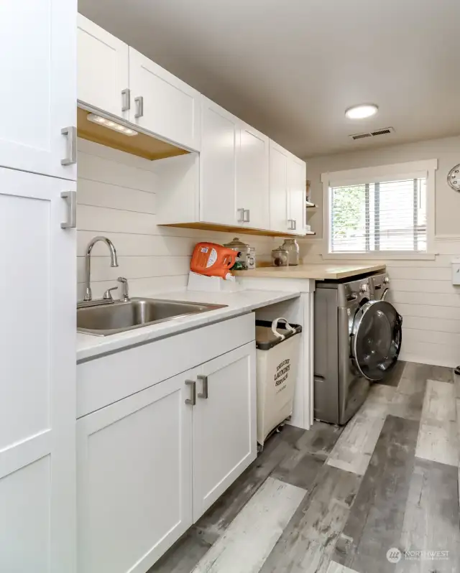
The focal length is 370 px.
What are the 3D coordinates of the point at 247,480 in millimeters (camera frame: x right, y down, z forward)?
(86, 945, 1806)

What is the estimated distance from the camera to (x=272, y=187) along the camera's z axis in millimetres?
2791

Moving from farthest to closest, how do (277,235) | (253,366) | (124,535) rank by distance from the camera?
(277,235), (253,366), (124,535)

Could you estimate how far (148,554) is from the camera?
120cm

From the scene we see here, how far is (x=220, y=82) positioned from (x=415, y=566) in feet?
8.69

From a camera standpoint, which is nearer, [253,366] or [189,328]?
[189,328]

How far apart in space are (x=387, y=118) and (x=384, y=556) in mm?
2978

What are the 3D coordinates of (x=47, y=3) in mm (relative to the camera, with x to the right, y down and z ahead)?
(-416, -648, 846)

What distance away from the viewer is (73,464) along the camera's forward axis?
3.06 ft

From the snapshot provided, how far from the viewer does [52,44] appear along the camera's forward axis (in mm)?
861

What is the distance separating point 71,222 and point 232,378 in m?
1.02

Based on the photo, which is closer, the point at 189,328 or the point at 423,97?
the point at 189,328

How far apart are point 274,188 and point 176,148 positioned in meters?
1.08

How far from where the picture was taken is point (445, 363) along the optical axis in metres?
3.62

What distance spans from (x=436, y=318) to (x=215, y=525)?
3.07 meters

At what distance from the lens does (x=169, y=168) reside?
6.91 ft

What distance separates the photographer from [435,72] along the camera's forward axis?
7.54 feet

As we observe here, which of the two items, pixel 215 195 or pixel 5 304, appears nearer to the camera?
pixel 5 304

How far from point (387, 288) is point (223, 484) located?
2595 millimetres

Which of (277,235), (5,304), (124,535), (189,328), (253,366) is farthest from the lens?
(277,235)

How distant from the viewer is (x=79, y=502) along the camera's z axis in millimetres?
977

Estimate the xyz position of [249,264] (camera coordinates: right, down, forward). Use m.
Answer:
(0.15, -0.17, 2.83)

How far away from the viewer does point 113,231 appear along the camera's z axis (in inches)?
76.7
